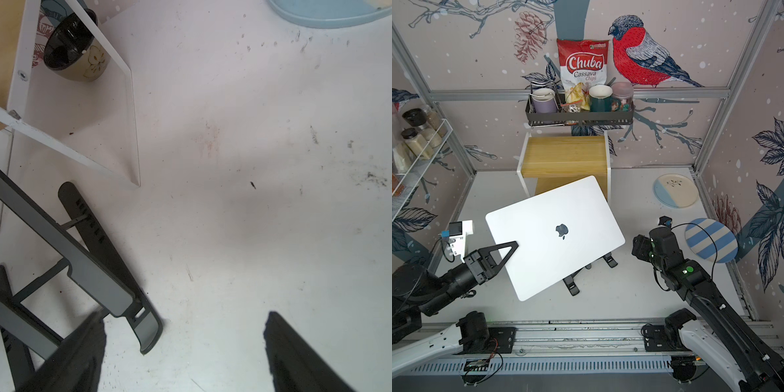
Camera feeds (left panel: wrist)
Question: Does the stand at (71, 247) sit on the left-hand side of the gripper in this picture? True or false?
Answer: True.

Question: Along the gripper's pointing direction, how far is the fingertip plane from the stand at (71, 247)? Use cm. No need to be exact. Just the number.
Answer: 11

